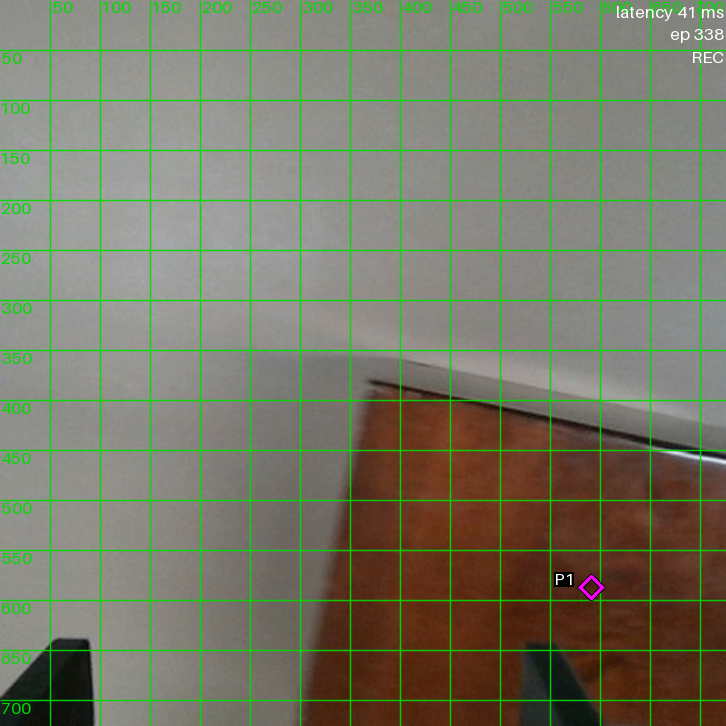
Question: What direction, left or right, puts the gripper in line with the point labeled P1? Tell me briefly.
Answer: Confirmed: right.

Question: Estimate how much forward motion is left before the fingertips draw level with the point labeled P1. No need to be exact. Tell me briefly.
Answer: The point labeled P1: 0.21 m.

